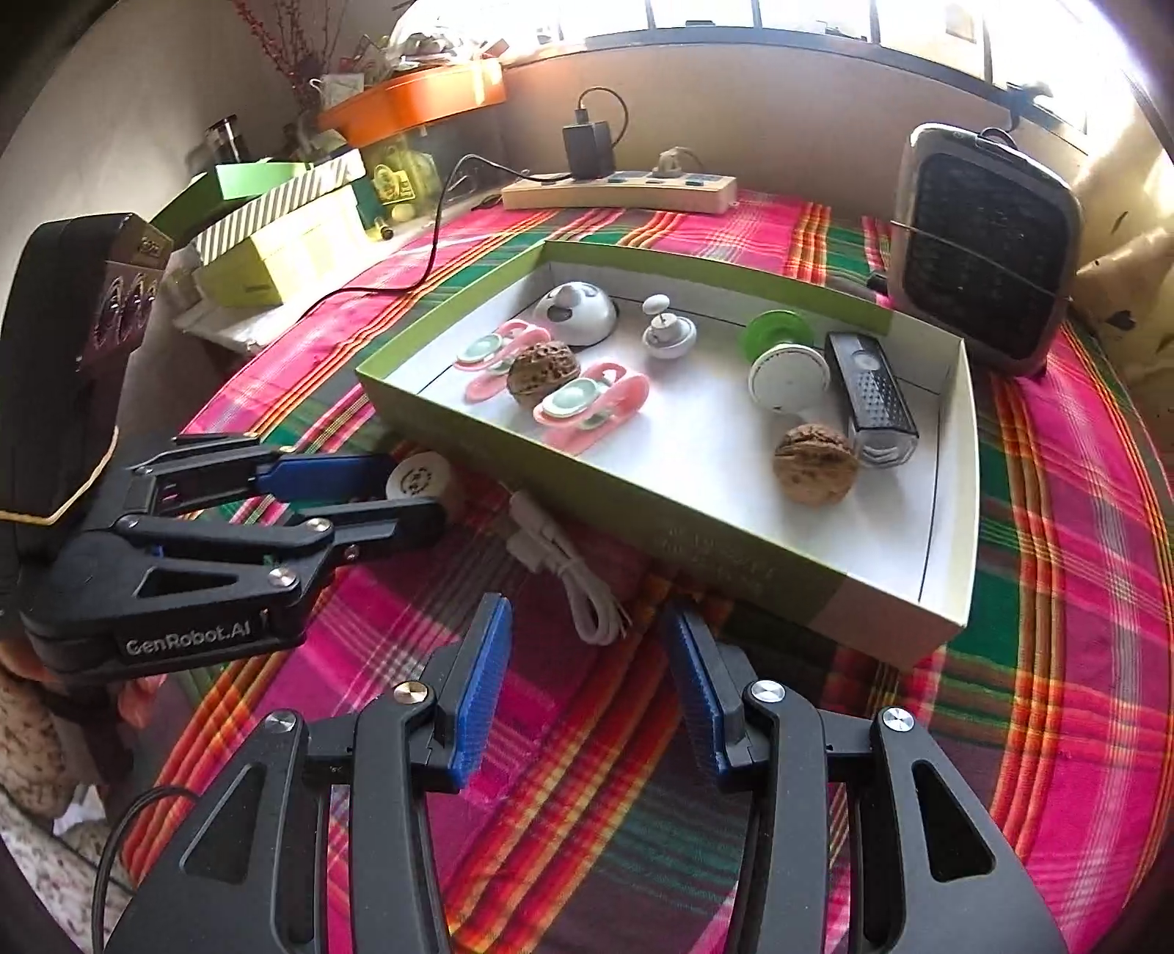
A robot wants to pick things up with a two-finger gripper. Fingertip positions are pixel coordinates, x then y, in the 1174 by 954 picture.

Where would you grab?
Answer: [[743, 459], [873, 513]]

